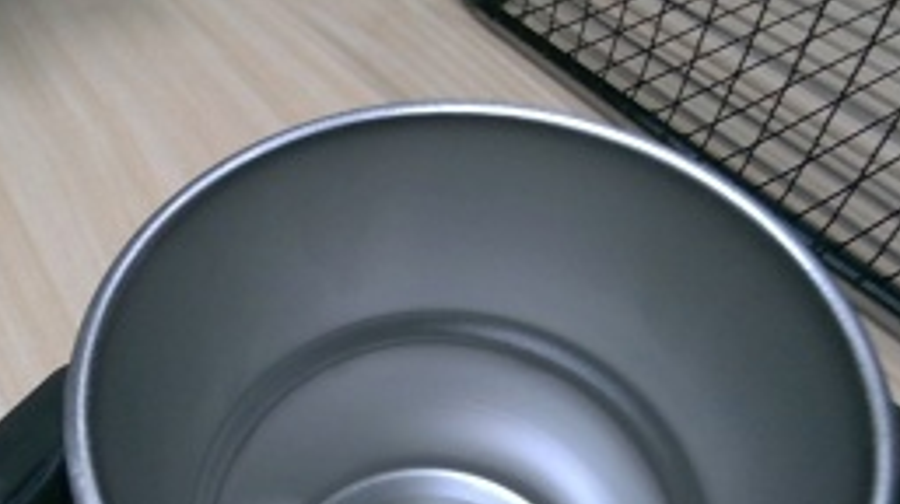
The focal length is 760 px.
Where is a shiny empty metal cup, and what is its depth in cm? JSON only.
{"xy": [467, 348], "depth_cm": 10.9}
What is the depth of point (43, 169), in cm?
22.6
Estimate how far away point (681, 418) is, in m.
0.091
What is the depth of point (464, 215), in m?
0.095
